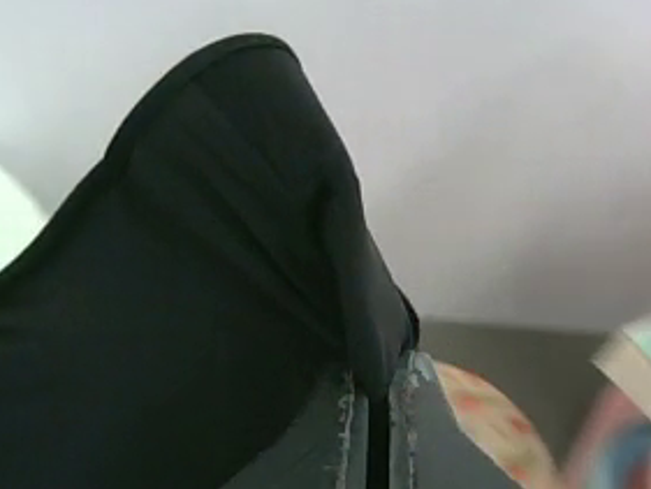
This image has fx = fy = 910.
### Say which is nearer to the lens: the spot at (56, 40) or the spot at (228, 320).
spot at (228, 320)

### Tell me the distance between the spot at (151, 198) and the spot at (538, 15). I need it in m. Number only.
0.474

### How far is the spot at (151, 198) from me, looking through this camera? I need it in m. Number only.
0.165

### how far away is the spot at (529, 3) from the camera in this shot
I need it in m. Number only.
0.577

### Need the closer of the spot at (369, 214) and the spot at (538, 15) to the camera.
spot at (538, 15)

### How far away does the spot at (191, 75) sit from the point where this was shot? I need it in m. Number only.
0.161

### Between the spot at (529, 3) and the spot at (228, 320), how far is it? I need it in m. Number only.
0.472

